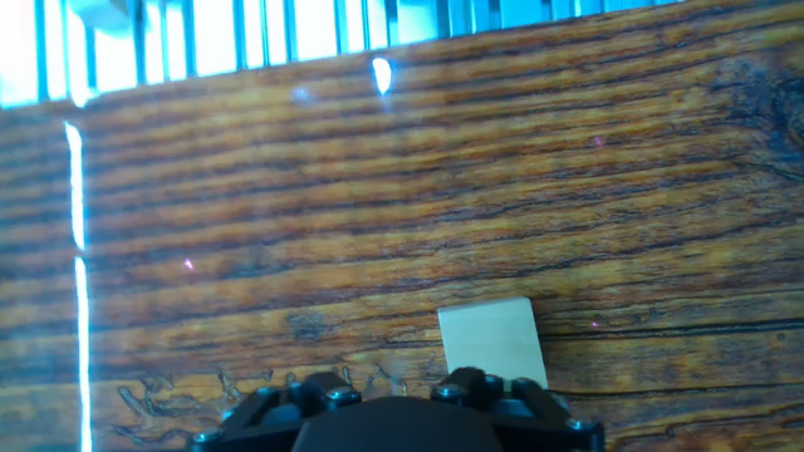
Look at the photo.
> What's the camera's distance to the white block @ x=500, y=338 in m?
0.366
